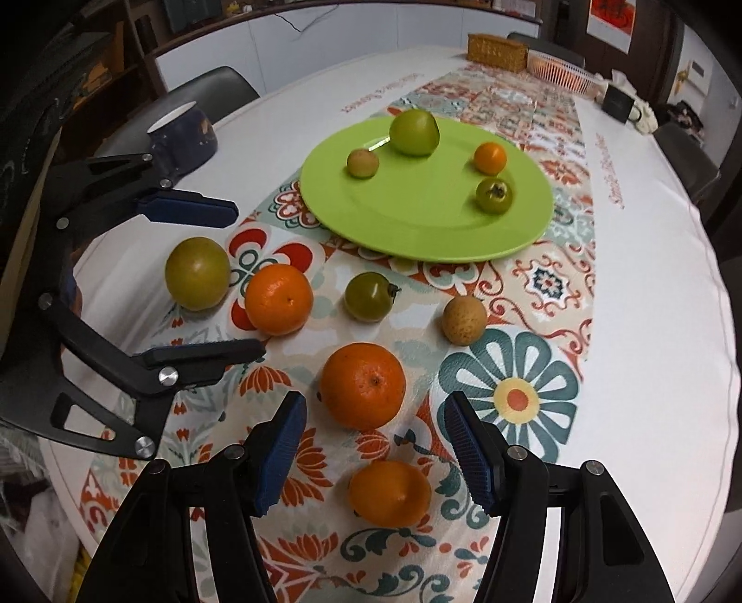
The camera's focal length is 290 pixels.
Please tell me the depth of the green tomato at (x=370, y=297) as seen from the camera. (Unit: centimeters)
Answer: 15cm
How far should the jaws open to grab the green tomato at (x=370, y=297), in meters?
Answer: 0.03m
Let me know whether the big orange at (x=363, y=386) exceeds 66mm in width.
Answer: No
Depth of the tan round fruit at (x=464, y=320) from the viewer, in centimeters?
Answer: 14cm
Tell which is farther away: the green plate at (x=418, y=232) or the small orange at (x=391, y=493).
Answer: The green plate
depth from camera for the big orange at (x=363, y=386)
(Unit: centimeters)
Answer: 12cm
